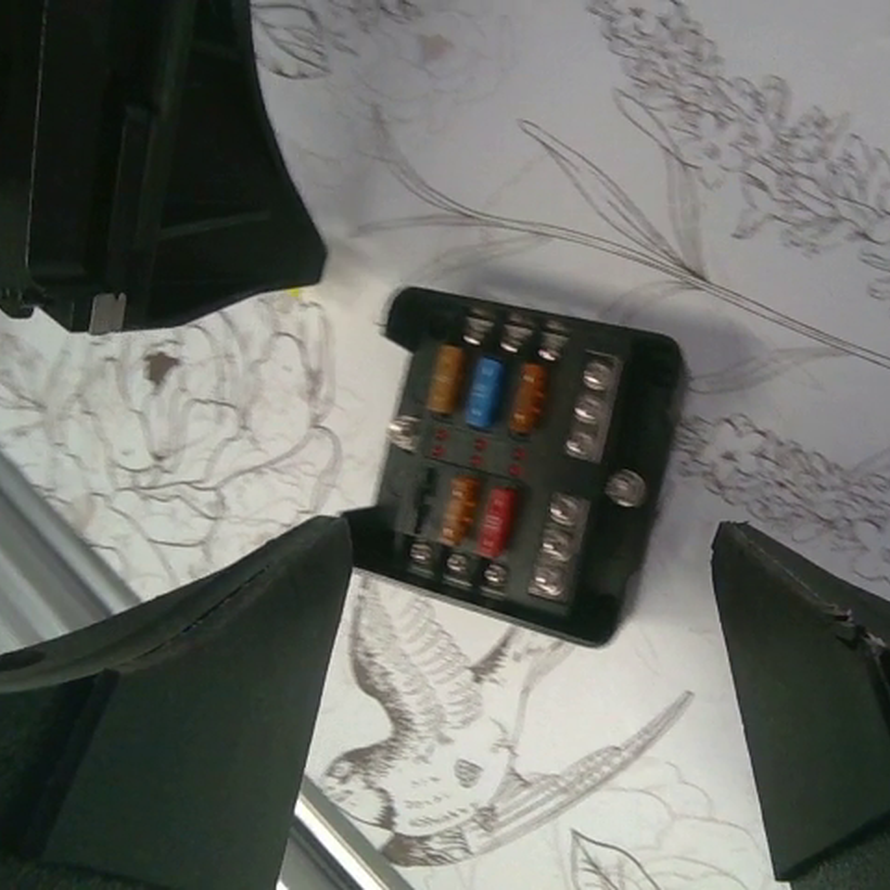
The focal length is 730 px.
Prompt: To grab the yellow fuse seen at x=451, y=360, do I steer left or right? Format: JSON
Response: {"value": "left"}

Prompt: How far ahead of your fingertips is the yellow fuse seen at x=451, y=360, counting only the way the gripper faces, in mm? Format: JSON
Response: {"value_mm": 71}

